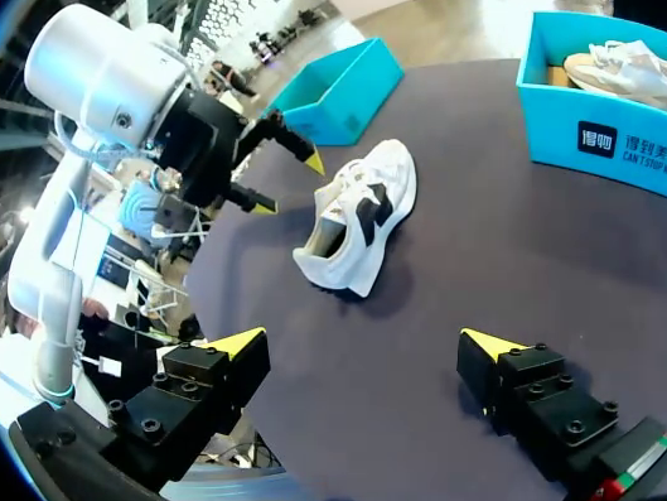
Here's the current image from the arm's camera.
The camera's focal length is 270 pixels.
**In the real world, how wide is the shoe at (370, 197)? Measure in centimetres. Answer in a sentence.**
My estimate is 12.9 centimeters.

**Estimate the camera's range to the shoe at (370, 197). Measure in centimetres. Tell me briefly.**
Around 39.2 centimeters.

